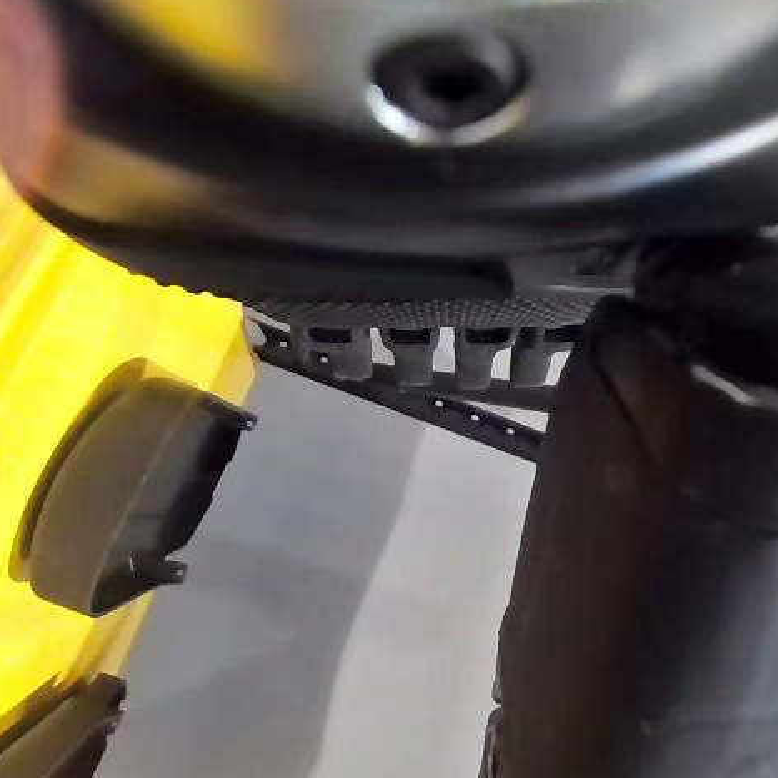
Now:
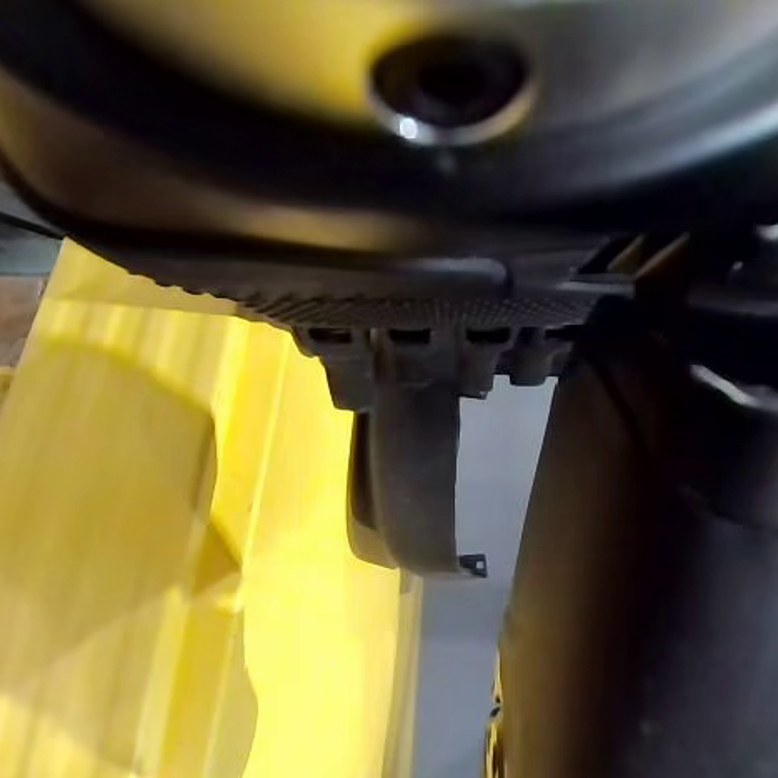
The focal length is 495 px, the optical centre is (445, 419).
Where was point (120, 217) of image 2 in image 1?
on the gripper
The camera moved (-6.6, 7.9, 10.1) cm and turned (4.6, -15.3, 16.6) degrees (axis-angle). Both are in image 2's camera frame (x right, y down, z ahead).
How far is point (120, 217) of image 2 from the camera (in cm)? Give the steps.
In image 1: it moves with the camera, so can't triangulate
Depth by eye: about 5.0 cm
